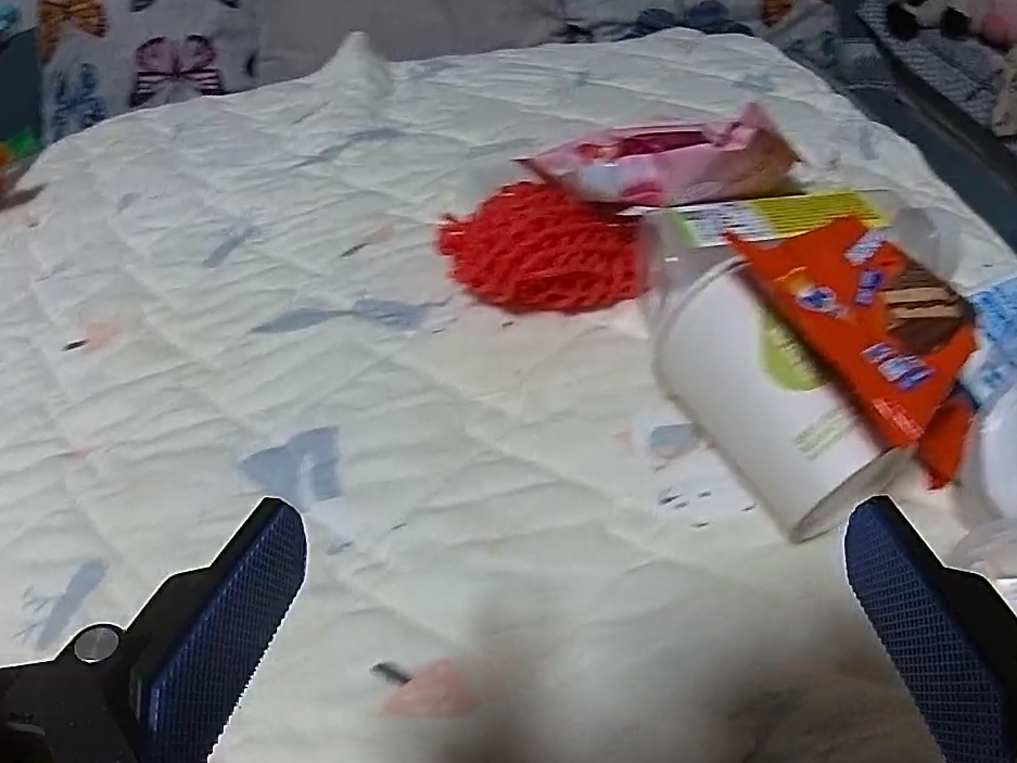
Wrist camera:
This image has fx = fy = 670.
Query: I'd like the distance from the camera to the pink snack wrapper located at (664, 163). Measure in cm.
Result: 27.7 cm
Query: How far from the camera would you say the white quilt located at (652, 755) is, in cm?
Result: 16.6 cm
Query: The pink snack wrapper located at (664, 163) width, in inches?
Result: 1.4 in
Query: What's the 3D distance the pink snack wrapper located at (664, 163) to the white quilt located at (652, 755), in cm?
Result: 22.5 cm
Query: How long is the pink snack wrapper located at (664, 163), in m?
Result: 0.101 m
